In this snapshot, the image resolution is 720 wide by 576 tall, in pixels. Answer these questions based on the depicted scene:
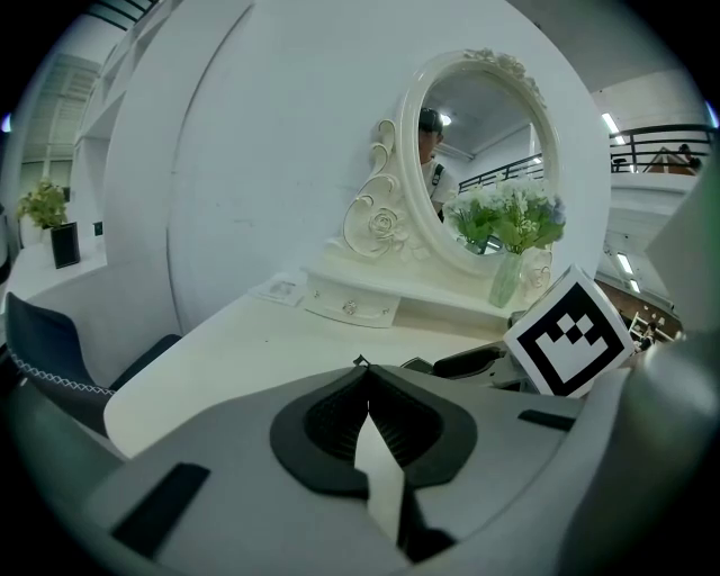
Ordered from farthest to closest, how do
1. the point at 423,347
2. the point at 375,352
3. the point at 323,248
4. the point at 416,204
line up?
the point at 323,248, the point at 416,204, the point at 423,347, the point at 375,352

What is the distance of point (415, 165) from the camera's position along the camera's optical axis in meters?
0.310

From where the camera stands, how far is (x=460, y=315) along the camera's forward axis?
0.418m

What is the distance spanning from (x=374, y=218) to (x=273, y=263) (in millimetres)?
298

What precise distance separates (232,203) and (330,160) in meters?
0.300

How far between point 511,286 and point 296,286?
49.3cm

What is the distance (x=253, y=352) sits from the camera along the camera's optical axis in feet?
0.618

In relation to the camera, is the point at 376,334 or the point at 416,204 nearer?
the point at 376,334

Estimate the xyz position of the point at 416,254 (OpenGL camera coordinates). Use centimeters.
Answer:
(12.8, 7.4, -38.8)

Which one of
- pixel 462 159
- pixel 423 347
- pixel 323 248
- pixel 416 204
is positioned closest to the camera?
pixel 423 347

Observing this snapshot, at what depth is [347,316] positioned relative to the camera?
0.990 ft

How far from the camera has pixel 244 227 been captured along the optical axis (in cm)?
40.7

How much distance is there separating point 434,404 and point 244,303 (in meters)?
0.332

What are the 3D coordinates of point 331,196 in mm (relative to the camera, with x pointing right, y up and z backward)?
(-76, 218, -381)

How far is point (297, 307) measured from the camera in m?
0.315

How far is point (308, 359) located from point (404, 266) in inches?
11.40

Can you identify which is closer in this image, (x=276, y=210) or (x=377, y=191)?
(x=377, y=191)

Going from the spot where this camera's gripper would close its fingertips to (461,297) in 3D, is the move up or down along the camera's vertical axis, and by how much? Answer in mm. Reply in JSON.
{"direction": "up", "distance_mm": 28}

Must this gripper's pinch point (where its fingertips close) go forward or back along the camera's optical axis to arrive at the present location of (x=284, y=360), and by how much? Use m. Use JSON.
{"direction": "forward", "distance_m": 0.084}

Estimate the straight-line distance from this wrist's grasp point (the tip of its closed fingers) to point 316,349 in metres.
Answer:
0.146

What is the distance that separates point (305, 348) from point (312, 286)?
0.112 m

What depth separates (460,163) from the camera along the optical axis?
397.0cm

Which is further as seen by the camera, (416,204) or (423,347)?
(416,204)

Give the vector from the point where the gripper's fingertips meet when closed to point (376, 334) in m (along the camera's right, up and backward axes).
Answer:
(0.017, -0.035, -0.189)

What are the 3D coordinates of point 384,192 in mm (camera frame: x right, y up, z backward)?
(47, 202, -340)

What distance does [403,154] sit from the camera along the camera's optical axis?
0.303 m

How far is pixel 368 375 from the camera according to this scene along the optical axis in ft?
0.320
